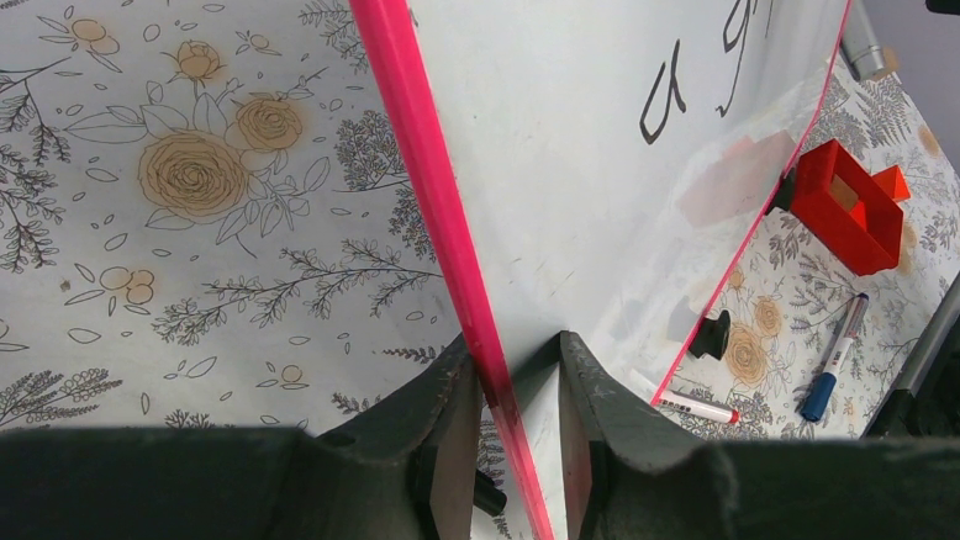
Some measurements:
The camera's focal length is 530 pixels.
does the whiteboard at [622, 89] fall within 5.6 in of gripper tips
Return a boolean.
true

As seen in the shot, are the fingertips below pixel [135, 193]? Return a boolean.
true

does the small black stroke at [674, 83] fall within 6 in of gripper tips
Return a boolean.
true

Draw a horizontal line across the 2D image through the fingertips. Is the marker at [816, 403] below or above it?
below

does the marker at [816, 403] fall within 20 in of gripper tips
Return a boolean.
true

